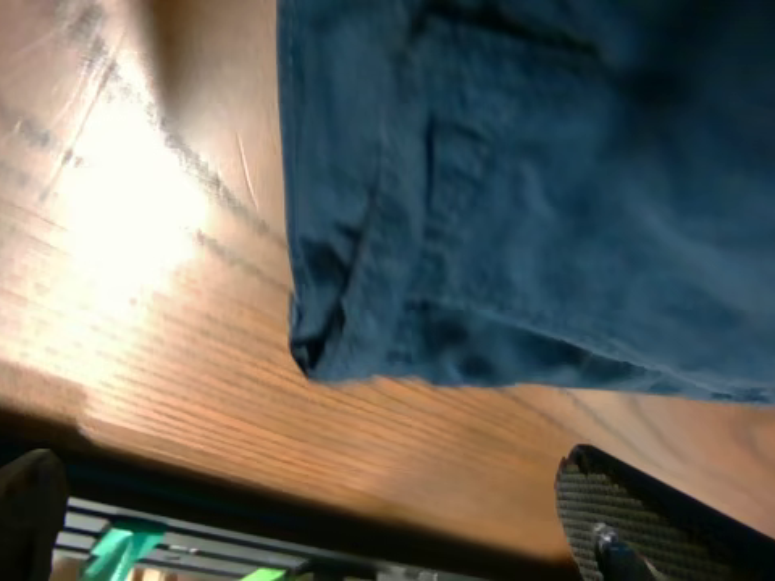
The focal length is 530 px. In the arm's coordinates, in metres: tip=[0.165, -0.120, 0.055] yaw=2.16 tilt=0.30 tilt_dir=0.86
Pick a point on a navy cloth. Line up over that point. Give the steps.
Navy cloth: at (554, 154)
Going straight down, the gripper lands at: (290, 253)
Error right in the picture: about 0.067 m
Error up in the picture: about 0.026 m
Picture right, in the arm's axes = (cos(yaw), sin(yaw)) = (cos(2.16), sin(2.16)) = (-0.556, 0.831)
Picture up, in the arm's axes = (-sin(yaw), cos(yaw)) = (-0.831, -0.556)
Move = error right * picture right + error up * picture up = 0.067 * (-0.556, 0.831) + 0.026 * (-0.831, -0.556) = (-0.059, 0.041) m
Target = tip + move = (0.165, -0.120) + (-0.059, 0.041) = (0.106, -0.079) m
Distance to move = sqrt((-0.059)^2 + 0.041^2) = 0.072 m
Already lined up (within 0.02 m)? 0.072 >= 0.02, so no
